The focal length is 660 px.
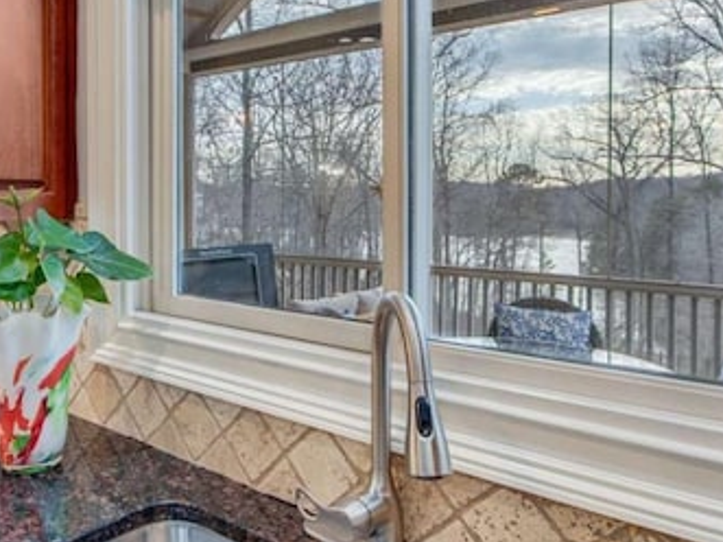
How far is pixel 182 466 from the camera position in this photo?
4.05 ft

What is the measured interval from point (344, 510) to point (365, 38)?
2.66 ft

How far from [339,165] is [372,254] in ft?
0.74

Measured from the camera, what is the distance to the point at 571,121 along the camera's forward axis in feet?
6.51

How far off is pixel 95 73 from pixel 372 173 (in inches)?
25.8

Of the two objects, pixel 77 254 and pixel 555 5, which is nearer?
pixel 77 254

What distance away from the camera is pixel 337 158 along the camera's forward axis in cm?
135

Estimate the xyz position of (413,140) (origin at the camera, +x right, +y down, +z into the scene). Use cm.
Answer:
(8, -21, 104)

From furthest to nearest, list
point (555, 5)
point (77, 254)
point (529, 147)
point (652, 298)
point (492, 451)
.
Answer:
point (555, 5), point (529, 147), point (652, 298), point (77, 254), point (492, 451)

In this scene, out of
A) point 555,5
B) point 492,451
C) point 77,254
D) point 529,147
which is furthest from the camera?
point 555,5

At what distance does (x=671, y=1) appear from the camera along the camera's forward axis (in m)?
1.85

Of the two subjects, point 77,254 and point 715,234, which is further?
point 715,234

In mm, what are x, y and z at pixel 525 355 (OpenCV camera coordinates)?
(215, 110, 962)

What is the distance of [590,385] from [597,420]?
46 millimetres

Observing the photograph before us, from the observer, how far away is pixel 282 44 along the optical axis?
1512 millimetres

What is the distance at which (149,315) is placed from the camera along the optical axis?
1.33 meters

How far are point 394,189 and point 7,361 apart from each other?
727mm

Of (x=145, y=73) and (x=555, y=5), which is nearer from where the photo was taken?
(x=145, y=73)

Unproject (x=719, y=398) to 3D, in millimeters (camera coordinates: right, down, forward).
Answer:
(383, 134, 813)

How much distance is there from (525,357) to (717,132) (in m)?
0.93

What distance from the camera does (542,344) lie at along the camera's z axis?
3.66 feet

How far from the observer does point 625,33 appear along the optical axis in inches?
77.2

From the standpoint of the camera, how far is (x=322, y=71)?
139 cm
